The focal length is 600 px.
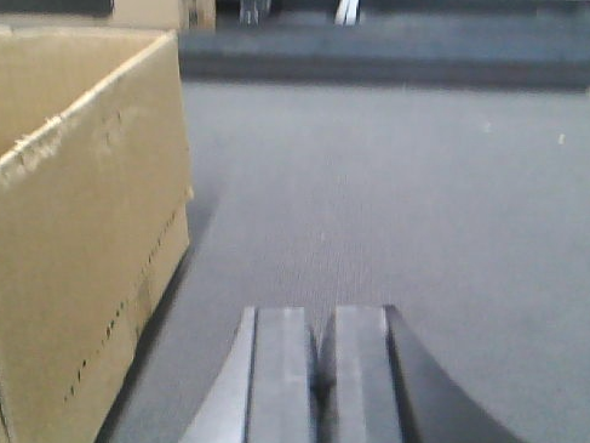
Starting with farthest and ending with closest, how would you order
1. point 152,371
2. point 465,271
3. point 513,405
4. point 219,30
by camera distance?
point 219,30
point 465,271
point 152,371
point 513,405

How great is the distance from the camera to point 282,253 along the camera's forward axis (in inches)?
21.94

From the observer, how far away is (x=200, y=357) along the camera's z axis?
44.6cm

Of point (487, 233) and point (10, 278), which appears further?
point (487, 233)

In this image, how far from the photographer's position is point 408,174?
2.260ft

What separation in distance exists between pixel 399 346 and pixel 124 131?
0.314 metres

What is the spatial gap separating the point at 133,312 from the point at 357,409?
36.1cm

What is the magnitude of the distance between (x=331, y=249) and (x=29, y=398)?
31.6 cm

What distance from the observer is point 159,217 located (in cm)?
46.3

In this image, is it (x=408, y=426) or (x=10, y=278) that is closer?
(x=408, y=426)

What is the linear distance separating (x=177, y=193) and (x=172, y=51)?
11.6cm

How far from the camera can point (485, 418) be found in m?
0.082

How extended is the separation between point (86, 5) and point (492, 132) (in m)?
0.680

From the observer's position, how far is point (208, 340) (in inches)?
18.13

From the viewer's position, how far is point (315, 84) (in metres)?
0.953

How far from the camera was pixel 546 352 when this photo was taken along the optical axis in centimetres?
44.2

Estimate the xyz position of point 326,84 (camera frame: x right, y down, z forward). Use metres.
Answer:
(0.051, -0.221, 0.952)

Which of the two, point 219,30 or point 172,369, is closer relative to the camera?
point 172,369

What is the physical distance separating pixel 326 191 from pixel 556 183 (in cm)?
25.8

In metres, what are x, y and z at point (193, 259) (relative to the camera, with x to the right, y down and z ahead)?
(-0.092, 0.034, 0.552)

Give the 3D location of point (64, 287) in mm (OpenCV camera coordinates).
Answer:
(-118, 33, 316)

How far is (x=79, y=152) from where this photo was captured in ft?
1.047

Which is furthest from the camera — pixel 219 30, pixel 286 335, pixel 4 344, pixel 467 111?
pixel 219 30
